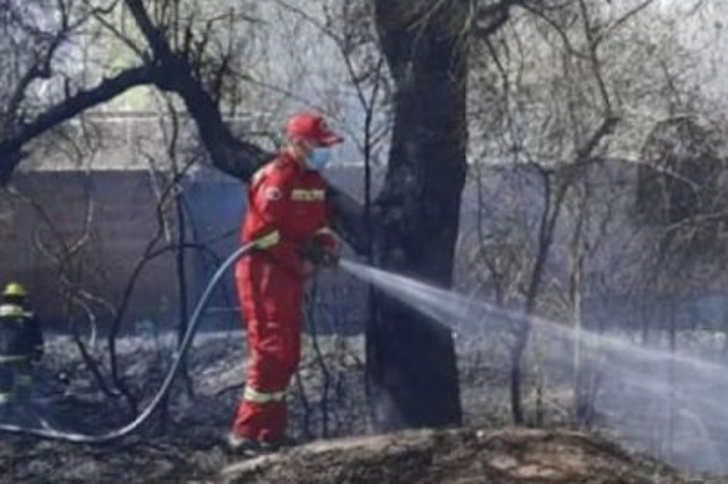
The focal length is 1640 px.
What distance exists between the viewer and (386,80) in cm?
1186

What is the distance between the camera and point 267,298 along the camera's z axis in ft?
25.9

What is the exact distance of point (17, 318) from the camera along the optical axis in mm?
10682

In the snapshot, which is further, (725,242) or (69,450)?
(725,242)

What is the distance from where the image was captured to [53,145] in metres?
14.4

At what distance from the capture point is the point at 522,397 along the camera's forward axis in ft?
41.3

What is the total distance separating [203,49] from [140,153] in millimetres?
3551

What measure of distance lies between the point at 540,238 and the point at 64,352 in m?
6.64

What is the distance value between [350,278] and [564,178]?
3.88 meters

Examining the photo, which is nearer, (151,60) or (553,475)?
(553,475)

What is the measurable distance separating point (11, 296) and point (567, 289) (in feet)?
13.5

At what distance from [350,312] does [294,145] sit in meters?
7.58

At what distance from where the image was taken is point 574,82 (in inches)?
414

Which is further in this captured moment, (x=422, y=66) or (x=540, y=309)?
(x=540, y=309)

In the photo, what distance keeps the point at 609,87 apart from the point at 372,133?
2256 millimetres

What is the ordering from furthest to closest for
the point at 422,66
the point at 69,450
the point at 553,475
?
1. the point at 422,66
2. the point at 69,450
3. the point at 553,475

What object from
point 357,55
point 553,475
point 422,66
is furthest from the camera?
point 357,55

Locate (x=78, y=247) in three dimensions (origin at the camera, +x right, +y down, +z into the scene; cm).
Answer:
(-242, 4, 1409)

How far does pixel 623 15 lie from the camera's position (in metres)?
9.70

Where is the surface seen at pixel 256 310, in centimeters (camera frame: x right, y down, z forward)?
(-51, 33, 788)

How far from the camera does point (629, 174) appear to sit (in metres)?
11.3

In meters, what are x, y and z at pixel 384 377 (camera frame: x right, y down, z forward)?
(0.14, 0.88, 10.70)

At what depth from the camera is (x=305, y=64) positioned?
504 inches
